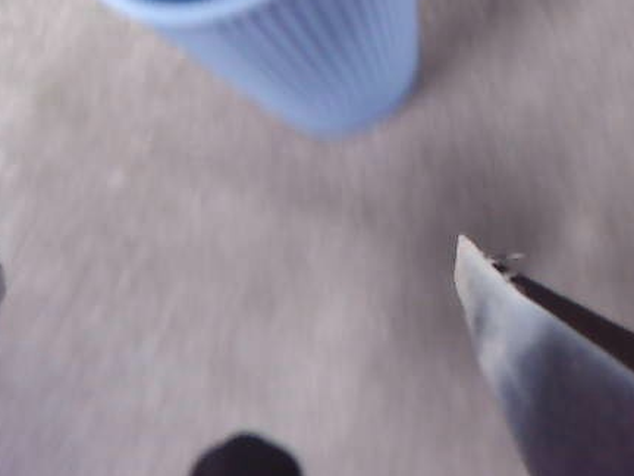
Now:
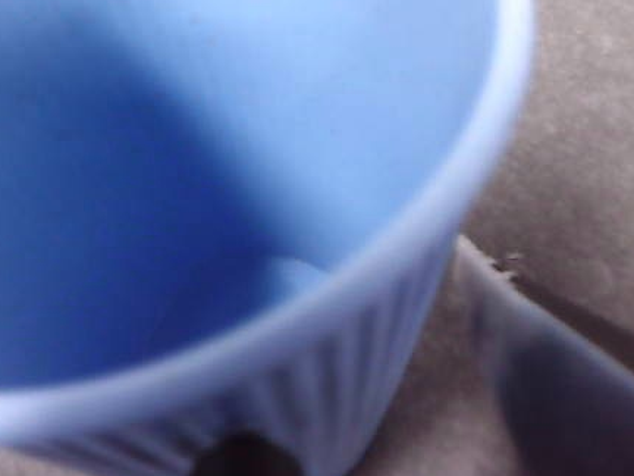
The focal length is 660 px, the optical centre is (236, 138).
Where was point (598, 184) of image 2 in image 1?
out of view
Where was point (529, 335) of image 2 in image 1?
on the gripper
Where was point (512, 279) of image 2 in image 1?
on the gripper
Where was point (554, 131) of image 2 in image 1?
out of view
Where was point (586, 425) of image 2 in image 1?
on the gripper
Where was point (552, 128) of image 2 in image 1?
out of view
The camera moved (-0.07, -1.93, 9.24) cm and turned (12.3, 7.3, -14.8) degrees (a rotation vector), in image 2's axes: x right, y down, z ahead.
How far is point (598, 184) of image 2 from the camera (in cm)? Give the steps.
In image 1: out of view, so can't triangulate
Estimated depth ≈ 16.4 cm
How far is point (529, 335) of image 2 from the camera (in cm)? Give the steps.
In image 1: it moves with the camera, so can't triangulate
Estimated depth ≈ 10.4 cm
